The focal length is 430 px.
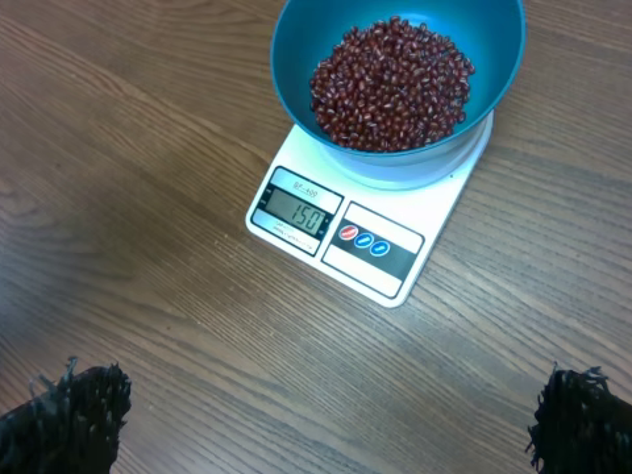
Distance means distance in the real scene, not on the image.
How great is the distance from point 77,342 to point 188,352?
11.7 cm

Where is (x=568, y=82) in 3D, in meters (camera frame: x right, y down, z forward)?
(0.210, -0.129, 0.341)

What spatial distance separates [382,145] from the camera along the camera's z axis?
0.315 meters

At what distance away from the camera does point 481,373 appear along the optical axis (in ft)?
1.031

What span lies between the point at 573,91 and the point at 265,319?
0.320 metres

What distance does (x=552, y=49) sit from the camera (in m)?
0.351

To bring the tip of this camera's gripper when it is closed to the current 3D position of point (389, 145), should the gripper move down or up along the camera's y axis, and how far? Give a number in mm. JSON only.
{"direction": "up", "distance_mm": 103}

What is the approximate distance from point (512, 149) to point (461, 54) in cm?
8.7

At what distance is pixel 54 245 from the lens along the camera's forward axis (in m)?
0.441

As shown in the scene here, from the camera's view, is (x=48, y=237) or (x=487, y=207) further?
(x=48, y=237)

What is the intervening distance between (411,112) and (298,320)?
189 millimetres

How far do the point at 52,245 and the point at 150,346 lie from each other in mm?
158

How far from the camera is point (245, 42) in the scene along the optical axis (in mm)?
433

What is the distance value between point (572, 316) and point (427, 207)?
13.4 cm

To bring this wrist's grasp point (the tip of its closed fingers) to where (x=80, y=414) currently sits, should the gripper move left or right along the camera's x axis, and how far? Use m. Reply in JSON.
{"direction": "left", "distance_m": 0.048}

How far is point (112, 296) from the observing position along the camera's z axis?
0.411m

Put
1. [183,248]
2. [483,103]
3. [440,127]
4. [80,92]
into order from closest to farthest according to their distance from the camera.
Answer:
[483,103]
[440,127]
[183,248]
[80,92]

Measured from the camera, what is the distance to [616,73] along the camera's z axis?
13.10 inches

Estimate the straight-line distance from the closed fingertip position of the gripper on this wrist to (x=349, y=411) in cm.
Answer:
26.1

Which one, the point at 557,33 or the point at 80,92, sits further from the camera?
the point at 80,92

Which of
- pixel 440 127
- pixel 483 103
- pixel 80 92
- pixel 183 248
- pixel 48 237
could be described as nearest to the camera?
pixel 483 103

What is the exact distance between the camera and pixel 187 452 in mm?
361

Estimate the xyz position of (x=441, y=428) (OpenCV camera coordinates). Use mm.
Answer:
(94, 143, 314)

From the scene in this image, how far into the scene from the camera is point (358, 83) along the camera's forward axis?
12.55 inches

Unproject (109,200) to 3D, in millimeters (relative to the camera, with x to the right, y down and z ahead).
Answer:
(-205, -36, 435)

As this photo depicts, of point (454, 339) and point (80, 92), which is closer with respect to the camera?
point (454, 339)

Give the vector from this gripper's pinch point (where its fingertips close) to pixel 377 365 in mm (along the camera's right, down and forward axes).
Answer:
(44, 67, 240)
